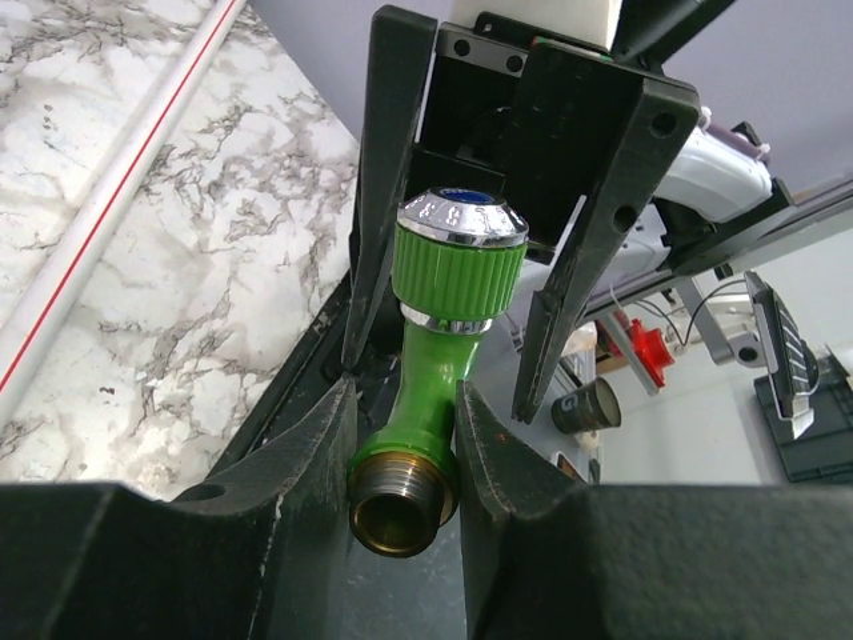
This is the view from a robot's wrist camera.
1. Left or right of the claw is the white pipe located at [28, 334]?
left
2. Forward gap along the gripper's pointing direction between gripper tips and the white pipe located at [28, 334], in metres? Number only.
0.114
